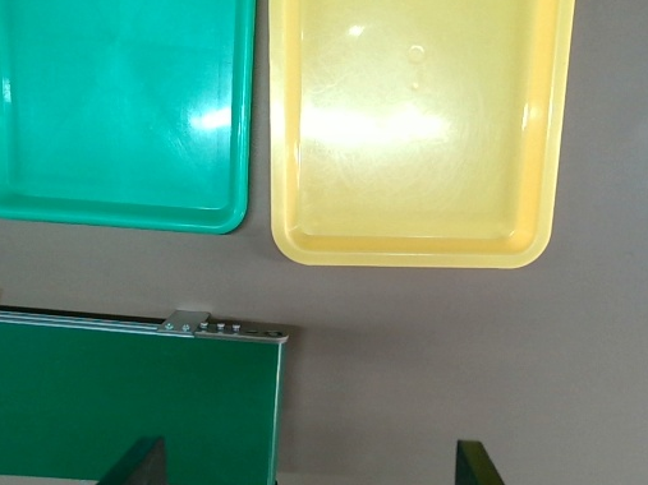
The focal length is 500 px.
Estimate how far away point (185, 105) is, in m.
0.46
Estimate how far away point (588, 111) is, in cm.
47.4
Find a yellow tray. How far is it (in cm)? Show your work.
Pixel: (419, 73)
Edge pixels: (271, 116), (561, 116)
Span in the image = 561 - 271 = 290 px
Actual span ≈ 26.3 cm
Depth = focal length · actual span / span in the image = 500 · 26.3 / 290 = 45.3 cm
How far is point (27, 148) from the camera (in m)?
0.47
